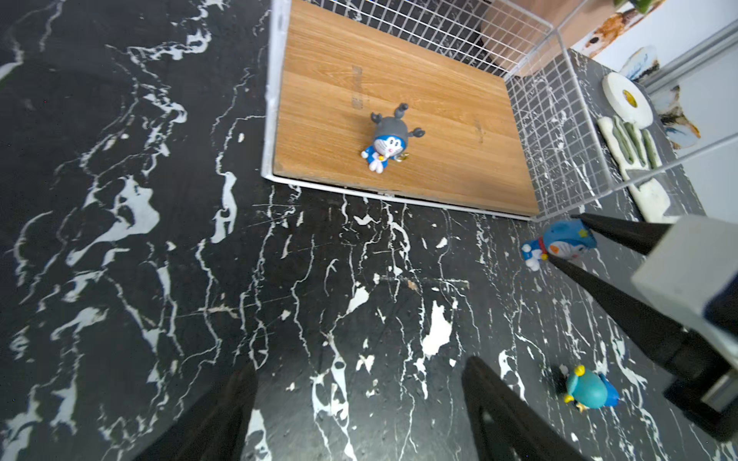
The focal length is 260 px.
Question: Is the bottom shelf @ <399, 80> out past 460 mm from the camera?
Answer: No

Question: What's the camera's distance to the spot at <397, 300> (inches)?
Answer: About 8.3 in from the camera.

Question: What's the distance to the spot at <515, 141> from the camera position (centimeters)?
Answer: Depth: 32.0 cm.

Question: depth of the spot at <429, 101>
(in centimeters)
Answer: Close to 28.6 cm.

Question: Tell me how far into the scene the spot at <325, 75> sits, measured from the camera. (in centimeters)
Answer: Around 24.2 cm.

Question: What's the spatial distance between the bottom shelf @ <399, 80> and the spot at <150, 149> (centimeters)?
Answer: The distance is about 23.5 cm.

